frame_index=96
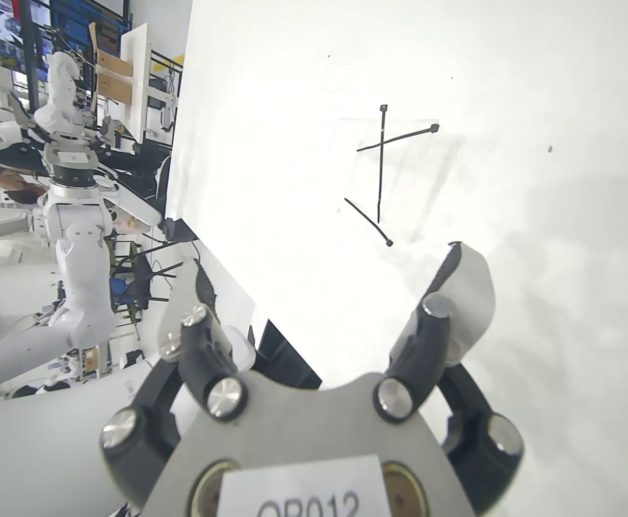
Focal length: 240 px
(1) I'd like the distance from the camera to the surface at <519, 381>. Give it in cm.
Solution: 15.6 centimeters
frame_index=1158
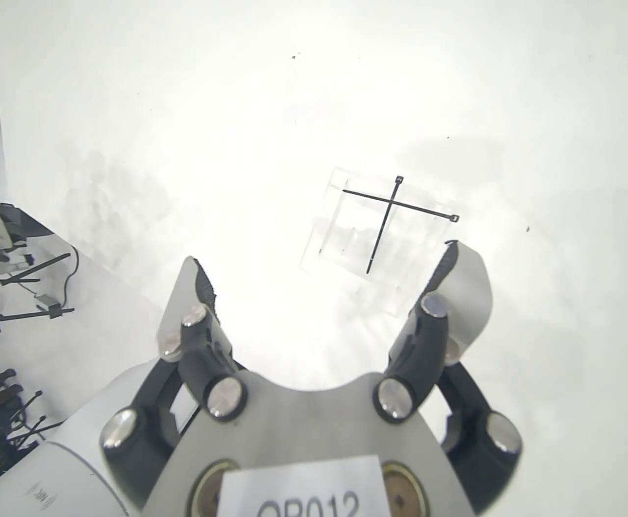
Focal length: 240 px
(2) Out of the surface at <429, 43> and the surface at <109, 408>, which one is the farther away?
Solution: the surface at <109, 408>
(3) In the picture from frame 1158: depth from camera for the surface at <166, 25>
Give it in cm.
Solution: 24.0 centimeters
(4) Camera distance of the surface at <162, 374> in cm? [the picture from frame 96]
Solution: 7.6 centimeters
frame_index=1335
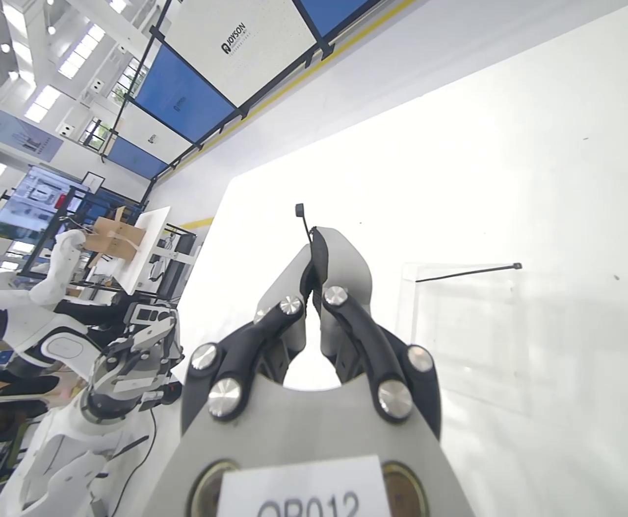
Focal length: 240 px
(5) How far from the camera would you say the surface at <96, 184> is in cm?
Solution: 343.8 centimeters
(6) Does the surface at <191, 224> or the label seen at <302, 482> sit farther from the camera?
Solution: the surface at <191, 224>
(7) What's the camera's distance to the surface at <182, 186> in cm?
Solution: 340.4 centimeters
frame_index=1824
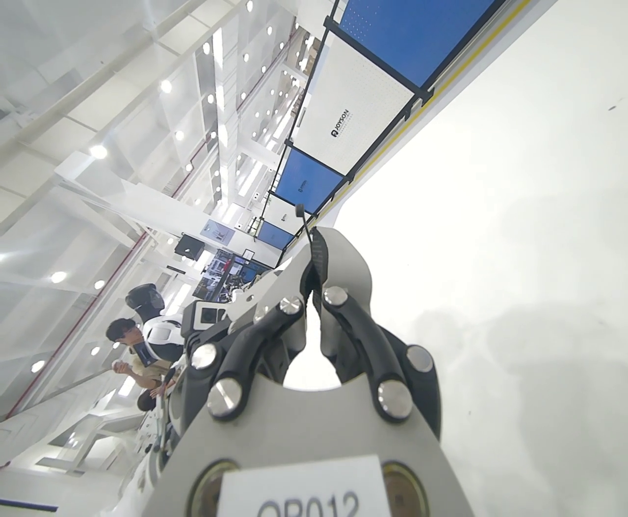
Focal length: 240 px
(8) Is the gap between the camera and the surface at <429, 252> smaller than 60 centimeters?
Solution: yes
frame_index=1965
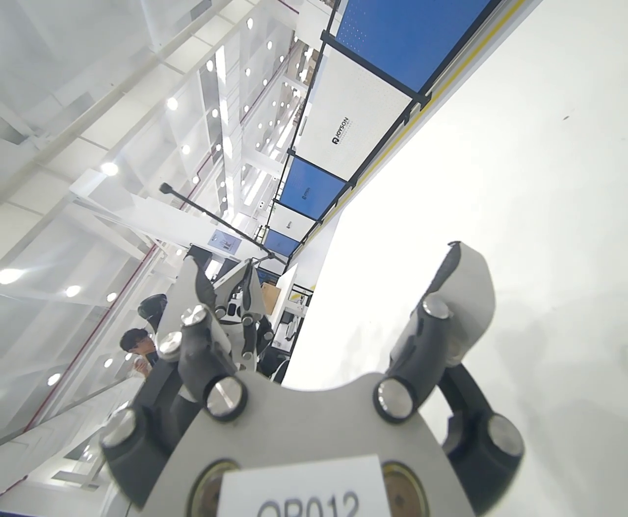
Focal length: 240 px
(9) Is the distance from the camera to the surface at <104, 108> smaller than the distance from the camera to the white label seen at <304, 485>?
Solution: no
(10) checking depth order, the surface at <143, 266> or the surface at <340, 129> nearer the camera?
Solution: the surface at <340, 129>
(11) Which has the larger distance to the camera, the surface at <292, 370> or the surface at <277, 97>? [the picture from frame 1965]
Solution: the surface at <277, 97>
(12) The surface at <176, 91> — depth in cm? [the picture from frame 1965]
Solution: 416.5 centimeters
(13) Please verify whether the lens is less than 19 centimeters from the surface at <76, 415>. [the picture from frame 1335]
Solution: no
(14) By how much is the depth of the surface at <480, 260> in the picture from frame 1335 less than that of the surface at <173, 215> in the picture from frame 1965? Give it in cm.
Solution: 405.3 centimeters
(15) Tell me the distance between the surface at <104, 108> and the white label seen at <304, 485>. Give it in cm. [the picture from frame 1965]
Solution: 578.9 centimeters
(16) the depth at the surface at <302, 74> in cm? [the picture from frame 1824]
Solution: 597.8 centimeters
